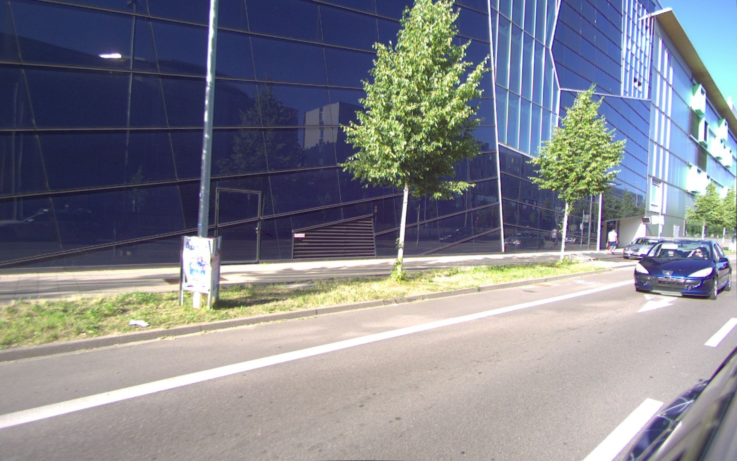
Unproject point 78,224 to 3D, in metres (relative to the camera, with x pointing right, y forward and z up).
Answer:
(-6.73, 8.98, 0.03)

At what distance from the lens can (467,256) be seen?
58.1ft

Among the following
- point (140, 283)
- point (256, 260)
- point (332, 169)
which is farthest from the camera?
point (332, 169)

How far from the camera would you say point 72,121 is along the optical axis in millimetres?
8841

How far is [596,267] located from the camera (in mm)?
15998

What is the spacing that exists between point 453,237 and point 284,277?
35.0 ft

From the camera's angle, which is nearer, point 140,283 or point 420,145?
point 140,283

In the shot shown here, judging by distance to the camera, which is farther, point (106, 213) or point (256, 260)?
point (256, 260)

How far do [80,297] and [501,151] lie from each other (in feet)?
63.4

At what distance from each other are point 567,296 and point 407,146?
5369 millimetres

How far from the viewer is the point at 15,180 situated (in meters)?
8.22

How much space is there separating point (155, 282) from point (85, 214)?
9.18ft

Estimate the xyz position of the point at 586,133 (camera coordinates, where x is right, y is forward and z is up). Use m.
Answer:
(9.32, 15.93, 3.73)

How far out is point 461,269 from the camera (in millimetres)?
12749

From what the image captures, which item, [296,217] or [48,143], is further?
[296,217]

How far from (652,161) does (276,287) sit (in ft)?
146

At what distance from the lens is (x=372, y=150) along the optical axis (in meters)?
9.58

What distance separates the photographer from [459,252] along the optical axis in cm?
1858

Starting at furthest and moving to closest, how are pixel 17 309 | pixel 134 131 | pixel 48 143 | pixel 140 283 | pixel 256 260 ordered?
1. pixel 256 260
2. pixel 134 131
3. pixel 48 143
4. pixel 140 283
5. pixel 17 309

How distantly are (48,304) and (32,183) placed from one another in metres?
4.00

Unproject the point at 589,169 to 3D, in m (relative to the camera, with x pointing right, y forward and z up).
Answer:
(9.12, 15.42, 2.19)

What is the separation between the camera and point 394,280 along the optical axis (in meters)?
9.74

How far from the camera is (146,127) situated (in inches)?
386
